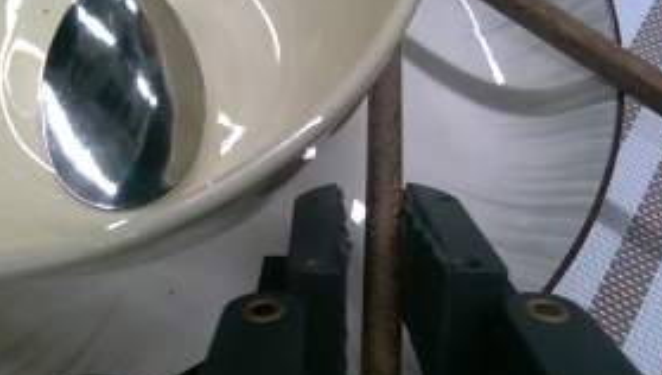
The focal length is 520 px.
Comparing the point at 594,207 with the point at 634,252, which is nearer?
the point at 594,207

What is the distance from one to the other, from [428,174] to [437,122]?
0.015m

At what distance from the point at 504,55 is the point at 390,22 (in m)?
0.083

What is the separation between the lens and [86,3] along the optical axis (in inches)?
4.07

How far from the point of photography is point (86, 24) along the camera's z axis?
102 mm

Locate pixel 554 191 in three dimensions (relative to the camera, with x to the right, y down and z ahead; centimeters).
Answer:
(5.0, 0.1, 11.6)

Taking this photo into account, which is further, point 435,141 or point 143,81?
point 435,141

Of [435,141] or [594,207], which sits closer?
[594,207]

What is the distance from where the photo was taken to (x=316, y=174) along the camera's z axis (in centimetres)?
13.0

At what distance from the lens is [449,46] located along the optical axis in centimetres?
14.3

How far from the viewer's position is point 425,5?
5.77 inches

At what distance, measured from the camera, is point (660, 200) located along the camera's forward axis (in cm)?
14.3

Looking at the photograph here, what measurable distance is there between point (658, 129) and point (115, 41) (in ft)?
0.483

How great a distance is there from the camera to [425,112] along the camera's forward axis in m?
0.136

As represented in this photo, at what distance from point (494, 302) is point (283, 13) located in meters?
0.091

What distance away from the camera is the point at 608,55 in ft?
0.366

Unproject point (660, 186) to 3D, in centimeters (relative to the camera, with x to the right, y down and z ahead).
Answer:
(9.3, 0.0, 14.5)
